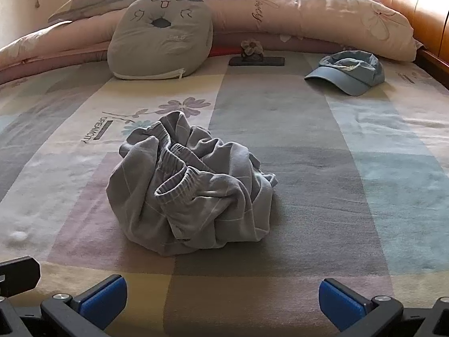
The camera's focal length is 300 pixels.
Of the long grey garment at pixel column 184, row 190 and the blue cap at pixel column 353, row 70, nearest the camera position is the long grey garment.
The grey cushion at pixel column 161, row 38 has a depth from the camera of 72.1 centimetres.
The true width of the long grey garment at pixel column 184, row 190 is 17.5 centimetres.
